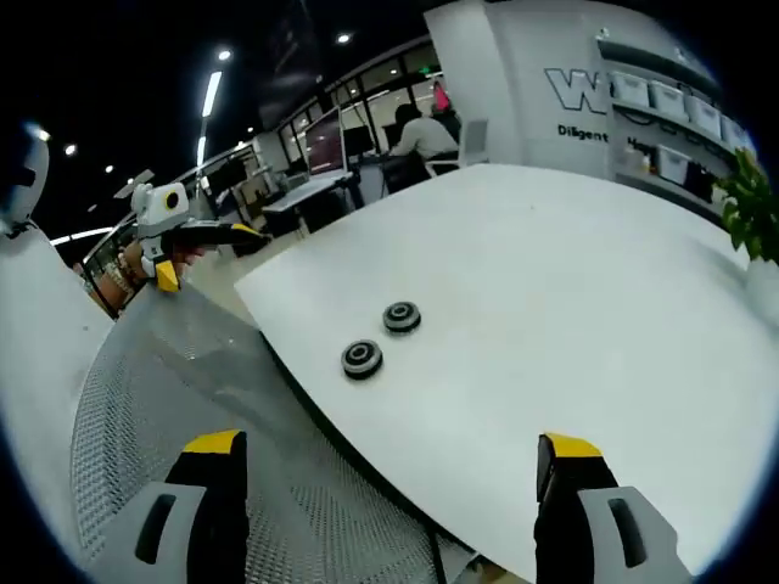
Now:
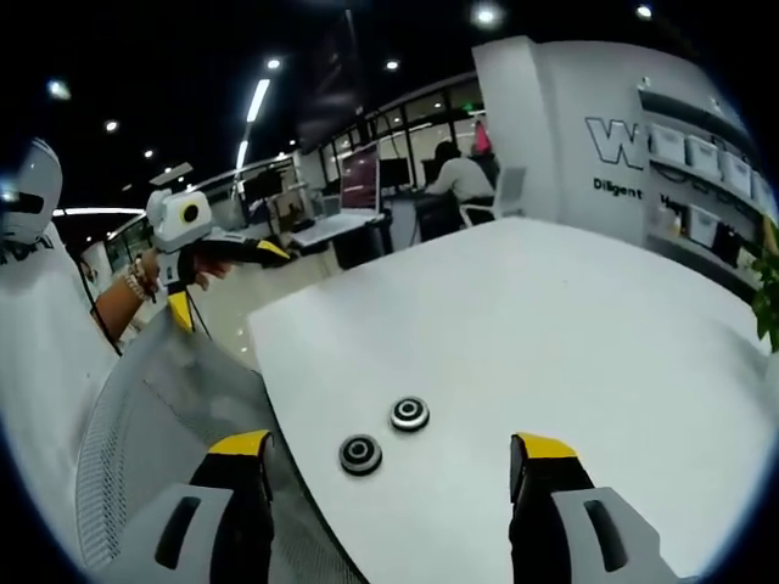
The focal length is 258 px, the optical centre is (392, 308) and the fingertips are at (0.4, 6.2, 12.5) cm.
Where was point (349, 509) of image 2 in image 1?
[358, 413]
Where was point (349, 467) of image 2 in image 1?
[352, 370]
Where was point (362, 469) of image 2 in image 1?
[363, 369]
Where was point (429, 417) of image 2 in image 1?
[420, 318]
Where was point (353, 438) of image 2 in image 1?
[353, 344]
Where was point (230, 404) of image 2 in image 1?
[228, 358]
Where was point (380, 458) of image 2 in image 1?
[380, 358]
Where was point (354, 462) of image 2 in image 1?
[356, 364]
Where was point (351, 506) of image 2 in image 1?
[359, 411]
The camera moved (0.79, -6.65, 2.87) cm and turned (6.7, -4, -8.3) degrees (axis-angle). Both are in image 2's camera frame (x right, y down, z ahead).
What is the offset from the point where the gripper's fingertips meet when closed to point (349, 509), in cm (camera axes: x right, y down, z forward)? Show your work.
Same point in image 1: (358, 413)
Lens distortion: too large to triangulate
Estimated depth ~ 18.3 cm
Right of the camera ~ -4.0 cm
Down from the camera ~ 18.5 cm
From the fingertips = (right, down, depth) - fingertips = (-4.0, 18.5, 18.3) - (0.4, 6.2, 12.5) = (-4.4, 12.3, 5.8) cm
Between the fingers? no
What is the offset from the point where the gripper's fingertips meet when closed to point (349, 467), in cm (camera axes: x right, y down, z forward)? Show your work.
Same point in image 1: (352, 370)
Lens distortion: too large to triangulate
Estimated depth ~ 21.1 cm
Right of the camera ~ -4.1 cm
Down from the camera ~ 15.2 cm
From the fingertips = (right, down, depth) - fingertips = (-4.1, 15.2, 21.1) - (0.4, 6.2, 12.5) = (-4.5, 9.0, 8.6) cm
Between the fingers? no
